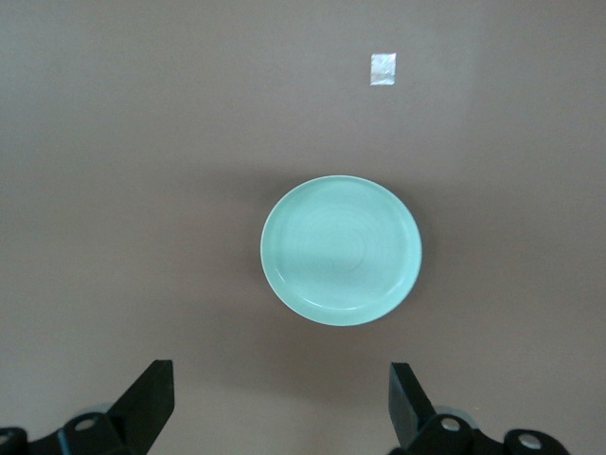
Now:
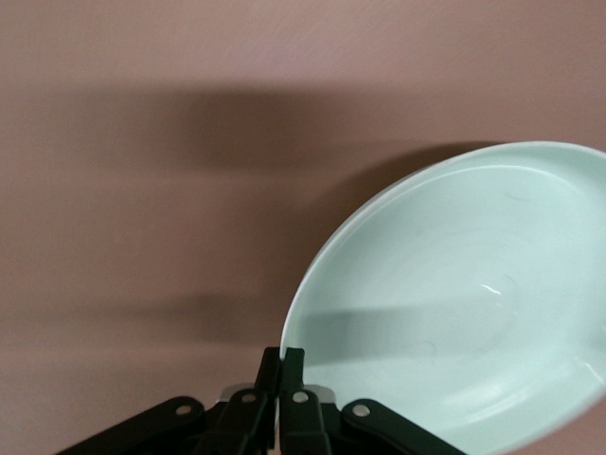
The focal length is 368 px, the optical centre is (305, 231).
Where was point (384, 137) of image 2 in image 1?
[325, 164]
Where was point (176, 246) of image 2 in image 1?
[244, 199]
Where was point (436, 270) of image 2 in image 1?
[344, 219]
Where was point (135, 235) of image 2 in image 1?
[229, 193]
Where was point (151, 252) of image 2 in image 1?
[234, 200]
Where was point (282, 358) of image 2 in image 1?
on the gripper
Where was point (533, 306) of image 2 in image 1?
[389, 243]
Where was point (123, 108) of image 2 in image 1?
[234, 146]
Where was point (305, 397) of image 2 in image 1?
on the gripper
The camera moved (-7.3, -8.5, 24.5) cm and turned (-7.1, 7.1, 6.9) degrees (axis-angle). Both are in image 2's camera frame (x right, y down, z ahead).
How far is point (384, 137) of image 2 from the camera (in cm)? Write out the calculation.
Same point in image 1: (325, 164)
Lens distortion: small
Corrected for the turn = (325, 164) rotated by (7.1, -7.1, -6.9) degrees = (268, 116)
Parallax in x = 268 − 384 = -116 px
Pixels from centre = 268 − 305 = -37 px
Depth = (focal length × move right − pixels from centre × move ahead) ÷ parallax = (368 × (-7.3) − (-37) × 24.5) ÷ (-116) = (-2686.4 − (-906.5)) ÷ (-116) = -1779.9 ÷ (-116) = 15.3 cm
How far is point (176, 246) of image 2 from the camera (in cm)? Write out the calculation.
Same point in image 1: (244, 199)
Lens distortion: small
Corrected for the turn = (244, 199) rotated by (7.1, -7.1, -6.9) degrees = (188, 162)
Parallax in y = 162 − 246 = -84 px
Pixels from centre = 162 − 231 = -69 px
Depth = (focal length × move down − pixels from centre × move ahead) ÷ parallax = (368 × (-8.5) − (-69) × 24.5) ÷ (-84) = (-3128 − (-1690.5)) ÷ (-84) = -1437.5 ÷ (-84) = 17.1 cm
